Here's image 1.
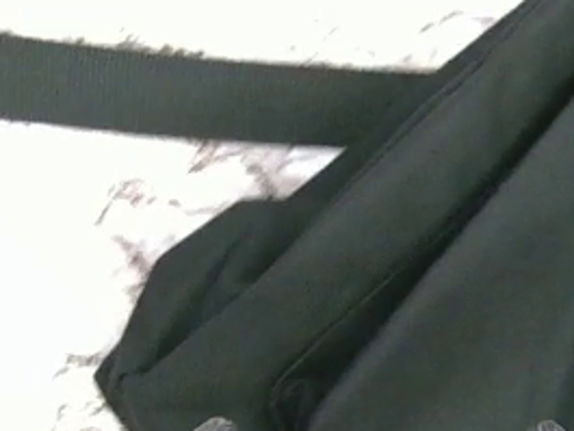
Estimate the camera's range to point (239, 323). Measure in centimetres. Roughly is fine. 25
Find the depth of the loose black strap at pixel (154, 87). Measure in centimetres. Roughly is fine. 26
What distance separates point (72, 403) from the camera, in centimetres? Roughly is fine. 26
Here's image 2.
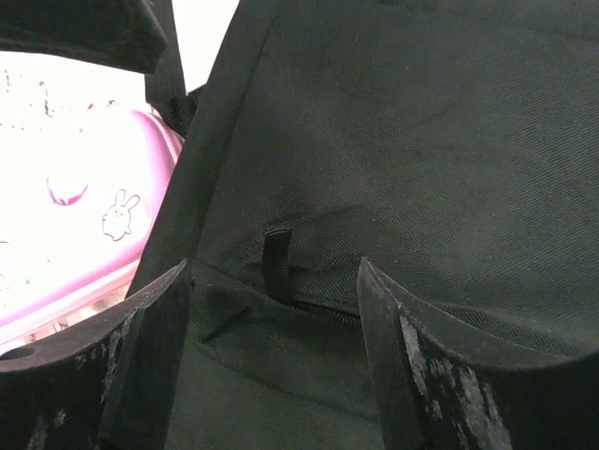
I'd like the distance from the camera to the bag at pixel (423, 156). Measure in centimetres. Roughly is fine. 18
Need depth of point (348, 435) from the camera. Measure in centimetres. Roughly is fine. 19
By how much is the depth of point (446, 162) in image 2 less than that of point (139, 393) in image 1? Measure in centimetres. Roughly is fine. 7
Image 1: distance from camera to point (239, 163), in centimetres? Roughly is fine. 27
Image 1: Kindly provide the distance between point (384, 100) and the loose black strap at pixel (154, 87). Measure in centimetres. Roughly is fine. 7
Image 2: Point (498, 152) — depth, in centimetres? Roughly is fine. 18
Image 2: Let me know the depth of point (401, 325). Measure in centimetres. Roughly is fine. 9
